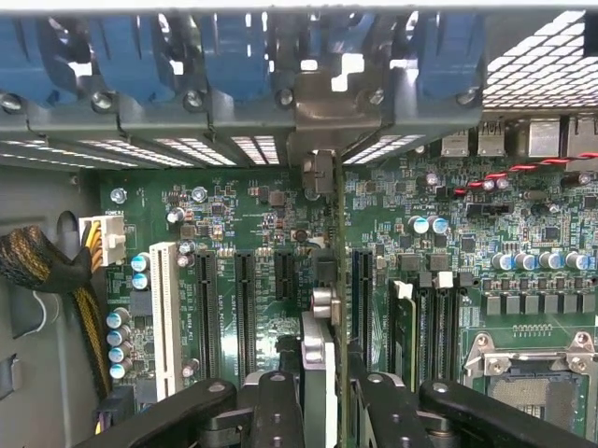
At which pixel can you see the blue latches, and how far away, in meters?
[234,51], 0.068 meters

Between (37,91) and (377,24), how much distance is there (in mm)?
69

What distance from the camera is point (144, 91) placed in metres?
0.074

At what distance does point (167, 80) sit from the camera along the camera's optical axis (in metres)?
0.074

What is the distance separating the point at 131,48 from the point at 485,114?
0.485 feet

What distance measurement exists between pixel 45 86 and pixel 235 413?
85 mm

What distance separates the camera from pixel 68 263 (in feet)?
0.479

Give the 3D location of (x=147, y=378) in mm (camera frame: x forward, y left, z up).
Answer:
(196, 81, -81)

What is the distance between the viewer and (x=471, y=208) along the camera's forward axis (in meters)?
0.192

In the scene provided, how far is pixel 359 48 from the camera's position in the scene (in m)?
0.078

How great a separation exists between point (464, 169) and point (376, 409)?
0.146 m

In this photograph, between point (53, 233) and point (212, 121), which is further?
point (53, 233)

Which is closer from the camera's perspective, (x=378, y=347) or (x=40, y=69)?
(x=40, y=69)

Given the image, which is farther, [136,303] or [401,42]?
[136,303]

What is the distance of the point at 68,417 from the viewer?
0.172m

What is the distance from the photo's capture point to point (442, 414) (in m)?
0.093

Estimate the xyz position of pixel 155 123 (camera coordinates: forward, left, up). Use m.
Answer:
(0.083, 0.032, 0.024)

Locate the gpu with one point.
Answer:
(341, 234)

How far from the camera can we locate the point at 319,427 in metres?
0.121
